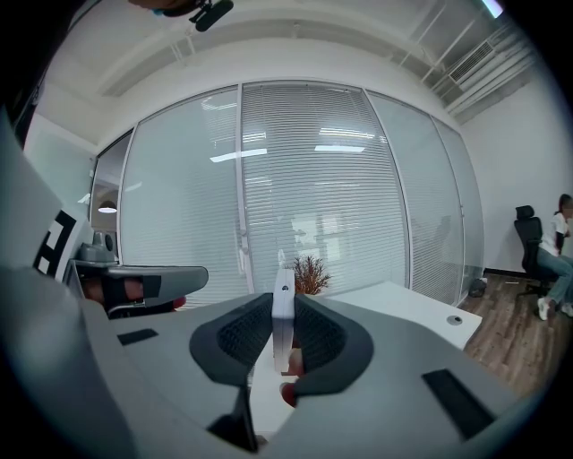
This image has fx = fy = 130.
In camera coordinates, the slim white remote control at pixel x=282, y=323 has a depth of 3.8 inches.
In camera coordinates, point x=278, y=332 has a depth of 3.9 inches.
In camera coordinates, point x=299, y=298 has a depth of 3.8 inches.
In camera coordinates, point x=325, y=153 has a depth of 30.3 inches.
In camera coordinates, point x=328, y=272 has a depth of 29.0 inches.
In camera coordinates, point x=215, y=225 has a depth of 28.3 inches.
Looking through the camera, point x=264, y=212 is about 29.1 inches away.
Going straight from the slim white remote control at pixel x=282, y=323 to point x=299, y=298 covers 1.1 inches.
